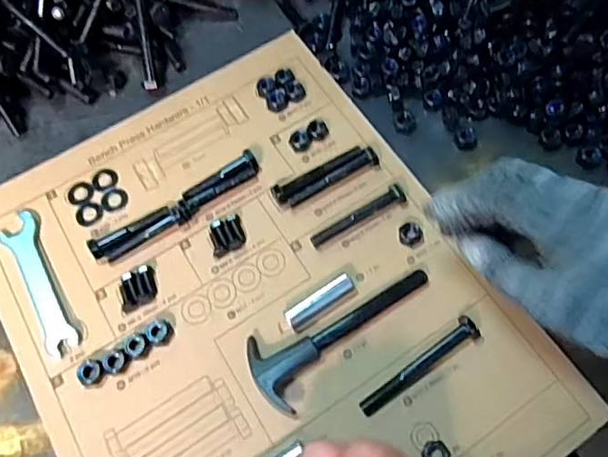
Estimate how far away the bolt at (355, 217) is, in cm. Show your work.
Endpoints: (311, 241), (404, 191)
Real span ≈ 7.6 cm
Span in the image = √((404 − 311)² + (241 − 191)²) = 106 px
Focal length ≈ 550 px
Distance = focal length × real span / span in the image = 550 × 7.6 / 106 = 39.4 cm
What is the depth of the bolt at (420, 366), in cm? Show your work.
Endpoints: (365, 416), (475, 324)
Real span ≈ 9.2 cm
Span in the image = √((475 − 365)² + (416 − 324)²) = 143 px
Distance = focal length × real span / span in the image = 550 × 9.2 / 143 = 35.4 cm
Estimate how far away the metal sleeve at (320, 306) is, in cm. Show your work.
Endpoints: (288, 325), (352, 279)
Real span ≈ 5.3 cm
Span in the image = √((352 − 288)² + (325 − 279)²) = 79 px
Distance = focal length × real span / span in the image = 550 × 5.3 / 79 = 36.9 cm
